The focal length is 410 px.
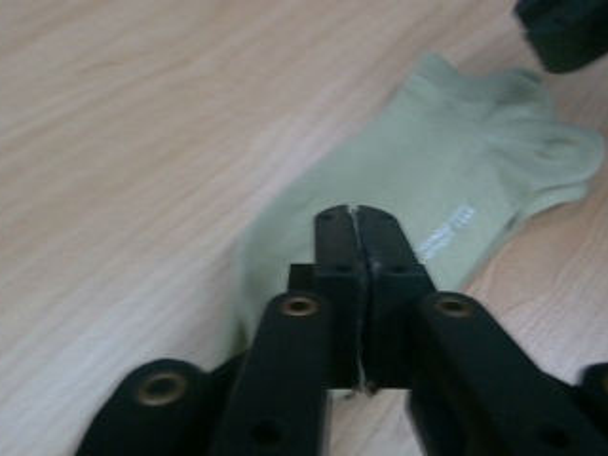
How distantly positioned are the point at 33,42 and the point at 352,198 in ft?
0.646

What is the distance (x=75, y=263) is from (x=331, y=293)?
0.131 m

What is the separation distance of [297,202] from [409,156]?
0.188 ft

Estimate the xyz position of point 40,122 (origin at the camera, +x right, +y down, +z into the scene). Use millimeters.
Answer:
(-128, -51, 202)

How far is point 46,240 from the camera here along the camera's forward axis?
173mm

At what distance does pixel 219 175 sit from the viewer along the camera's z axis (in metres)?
0.190

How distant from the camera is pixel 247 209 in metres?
0.182

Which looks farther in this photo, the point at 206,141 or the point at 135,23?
the point at 135,23

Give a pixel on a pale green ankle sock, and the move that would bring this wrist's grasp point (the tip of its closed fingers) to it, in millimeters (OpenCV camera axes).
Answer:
(443, 181), offset (51, -29, 72)

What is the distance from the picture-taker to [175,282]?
16.6 cm

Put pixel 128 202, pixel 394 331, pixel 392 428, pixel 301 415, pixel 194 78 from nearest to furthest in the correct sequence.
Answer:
pixel 301 415, pixel 394 331, pixel 392 428, pixel 128 202, pixel 194 78

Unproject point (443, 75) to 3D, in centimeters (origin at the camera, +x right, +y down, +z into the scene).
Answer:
(7.4, -8.1, 21.5)

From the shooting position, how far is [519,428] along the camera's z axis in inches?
1.91

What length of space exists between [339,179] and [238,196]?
0.150ft

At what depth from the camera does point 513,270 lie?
6.76 inches

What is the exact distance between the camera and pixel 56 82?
214mm

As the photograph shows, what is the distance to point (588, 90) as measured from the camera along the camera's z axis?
8.77 inches

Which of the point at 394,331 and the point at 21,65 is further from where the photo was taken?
the point at 21,65
